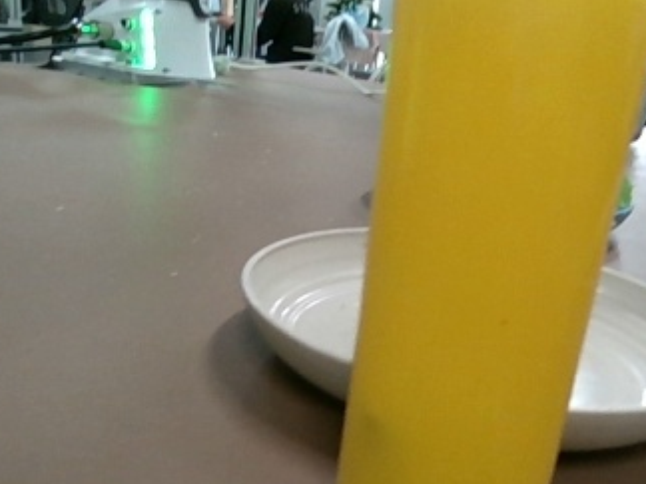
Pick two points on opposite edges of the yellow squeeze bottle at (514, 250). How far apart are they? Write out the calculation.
Actual size ≈ 4.2 cm
Edge pixels: (371, 234), (600, 261)
Size in pixels = √((600 − 371)² + (261 − 234)²) = 231 px
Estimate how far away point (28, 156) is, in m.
0.55
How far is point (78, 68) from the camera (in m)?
1.10
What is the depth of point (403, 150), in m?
0.13
